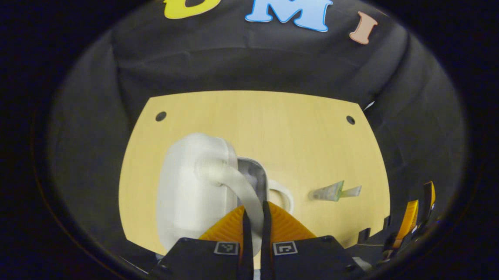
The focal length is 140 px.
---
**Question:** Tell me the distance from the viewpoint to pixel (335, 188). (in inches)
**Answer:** 10.9 in

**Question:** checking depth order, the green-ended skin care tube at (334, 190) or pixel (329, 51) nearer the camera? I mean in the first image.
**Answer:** the green-ended skin care tube at (334, 190)

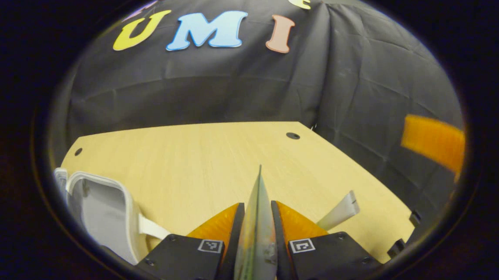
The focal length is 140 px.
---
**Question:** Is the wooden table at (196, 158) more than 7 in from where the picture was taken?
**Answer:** yes

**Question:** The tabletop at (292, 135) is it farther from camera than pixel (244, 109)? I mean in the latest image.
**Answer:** no

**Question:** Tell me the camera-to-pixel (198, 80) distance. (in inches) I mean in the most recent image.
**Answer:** 23.9 in

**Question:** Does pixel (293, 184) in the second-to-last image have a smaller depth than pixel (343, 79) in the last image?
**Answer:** yes

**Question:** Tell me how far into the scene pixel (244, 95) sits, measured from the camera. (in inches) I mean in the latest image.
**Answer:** 28.1 in

